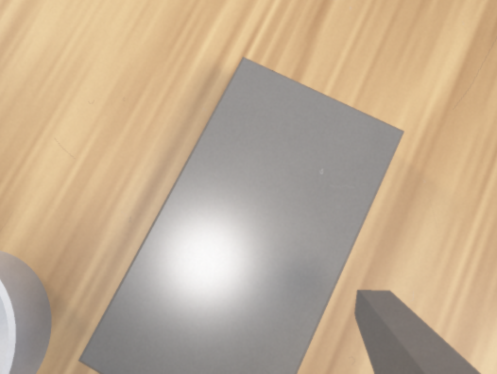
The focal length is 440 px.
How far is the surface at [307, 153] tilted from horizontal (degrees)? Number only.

0

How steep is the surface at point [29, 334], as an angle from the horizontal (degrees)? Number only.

89

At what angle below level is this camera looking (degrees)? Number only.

82

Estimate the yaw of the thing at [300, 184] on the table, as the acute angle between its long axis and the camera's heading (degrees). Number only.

23

